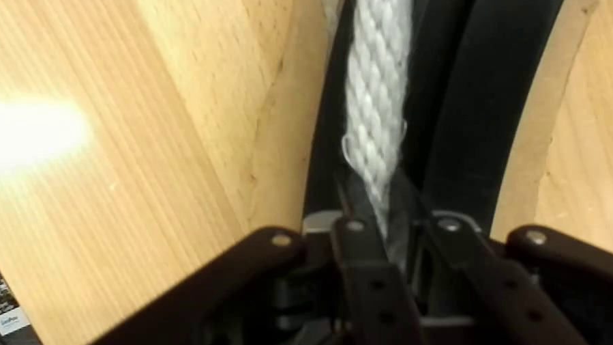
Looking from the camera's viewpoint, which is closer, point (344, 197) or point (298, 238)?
point (298, 238)

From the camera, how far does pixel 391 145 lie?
0.495 ft

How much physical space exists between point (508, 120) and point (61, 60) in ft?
0.61

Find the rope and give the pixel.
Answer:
[380, 70]

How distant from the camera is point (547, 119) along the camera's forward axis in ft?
0.76

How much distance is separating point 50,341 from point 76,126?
114 millimetres

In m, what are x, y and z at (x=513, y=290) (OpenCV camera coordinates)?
(0.039, 0.022, 0.096)

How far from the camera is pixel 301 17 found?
219mm

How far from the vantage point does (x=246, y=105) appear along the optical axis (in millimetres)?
227

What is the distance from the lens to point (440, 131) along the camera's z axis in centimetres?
15.9

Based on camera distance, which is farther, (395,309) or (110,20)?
(110,20)

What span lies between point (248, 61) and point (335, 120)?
7.0 centimetres

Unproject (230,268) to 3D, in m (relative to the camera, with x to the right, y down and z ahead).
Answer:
(-0.016, 0.021, 0.107)

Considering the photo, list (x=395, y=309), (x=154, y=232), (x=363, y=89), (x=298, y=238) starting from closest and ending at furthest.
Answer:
1. (x=395, y=309)
2. (x=298, y=238)
3. (x=363, y=89)
4. (x=154, y=232)

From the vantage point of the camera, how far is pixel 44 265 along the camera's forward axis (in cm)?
24.1

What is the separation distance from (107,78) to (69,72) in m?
0.02

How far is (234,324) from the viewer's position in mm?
98

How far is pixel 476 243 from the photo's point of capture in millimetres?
120
